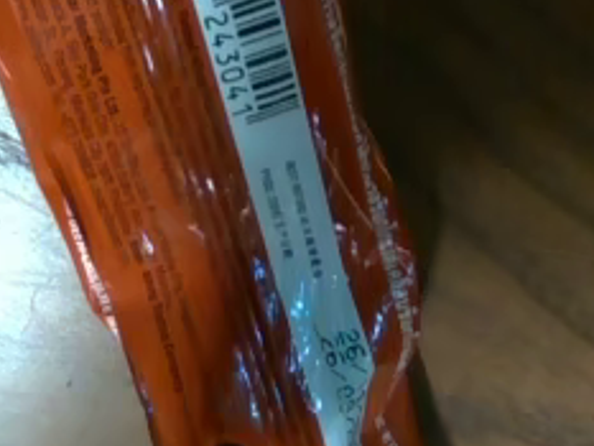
> The point at (256, 194): less than 20 cm from camera?
Options: No | Yes
Yes
> The point at (248, 156): less than 5 cm from camera?
Options: Yes | No
No
> The point at (228, 98): less than 7 cm from camera?
Options: Yes | No
No
